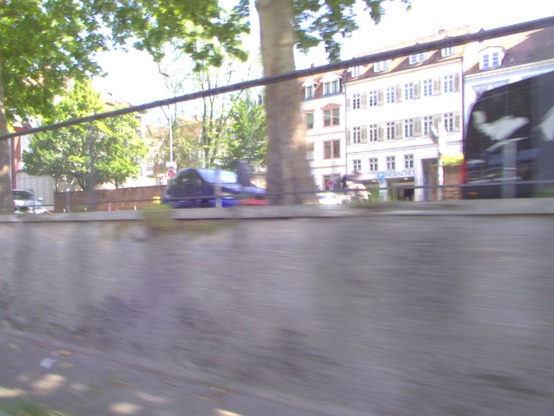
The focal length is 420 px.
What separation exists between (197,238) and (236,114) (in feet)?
3.45

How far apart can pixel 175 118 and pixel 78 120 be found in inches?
54.8

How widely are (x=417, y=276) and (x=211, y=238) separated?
1.61 metres

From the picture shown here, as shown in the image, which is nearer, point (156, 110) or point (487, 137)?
point (156, 110)

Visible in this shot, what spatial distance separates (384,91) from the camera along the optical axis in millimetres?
2947

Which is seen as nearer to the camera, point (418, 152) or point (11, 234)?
point (11, 234)

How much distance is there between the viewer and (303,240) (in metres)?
3.07

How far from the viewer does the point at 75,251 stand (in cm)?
416

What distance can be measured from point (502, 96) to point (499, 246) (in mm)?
868

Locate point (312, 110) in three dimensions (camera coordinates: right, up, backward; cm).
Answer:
(25, 69, -314)

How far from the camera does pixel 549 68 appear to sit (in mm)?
2520

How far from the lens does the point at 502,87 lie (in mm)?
2754

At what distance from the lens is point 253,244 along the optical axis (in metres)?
3.27

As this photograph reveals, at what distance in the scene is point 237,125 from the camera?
11.4ft

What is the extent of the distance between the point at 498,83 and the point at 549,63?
253 mm

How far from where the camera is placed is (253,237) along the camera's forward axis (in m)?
3.27

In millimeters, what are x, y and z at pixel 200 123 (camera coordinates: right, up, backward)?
(-688, 719, -3646)

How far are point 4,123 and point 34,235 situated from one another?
8739 millimetres

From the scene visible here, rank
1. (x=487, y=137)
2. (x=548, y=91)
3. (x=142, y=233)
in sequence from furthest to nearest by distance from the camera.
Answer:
1. (x=487, y=137)
2. (x=142, y=233)
3. (x=548, y=91)

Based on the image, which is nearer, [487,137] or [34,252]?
[34,252]

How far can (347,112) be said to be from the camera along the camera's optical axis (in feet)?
10.0

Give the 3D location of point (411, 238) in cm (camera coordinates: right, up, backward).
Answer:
(84, -19, -275)

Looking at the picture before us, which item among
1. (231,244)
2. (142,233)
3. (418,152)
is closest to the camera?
(231,244)
